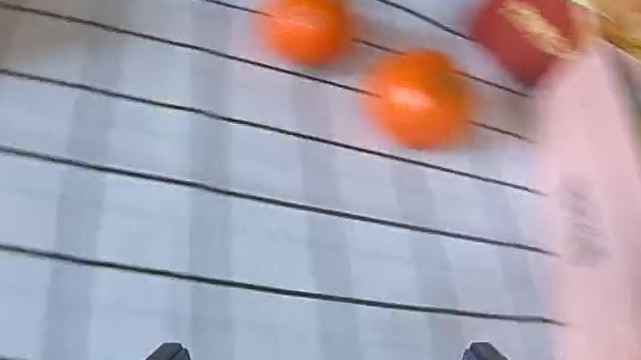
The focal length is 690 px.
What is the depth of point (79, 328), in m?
0.201
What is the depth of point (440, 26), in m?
0.401
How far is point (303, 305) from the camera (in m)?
0.244
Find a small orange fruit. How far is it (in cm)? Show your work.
Pixel: (303, 21)
Edges: (257, 24), (352, 24)
Apparent size = 352 − 257 = 95 px
True size ≈ 4.3 cm
Depth = focal length × true size / apparent size = 690 × 4.3 / 95 = 31.2 cm
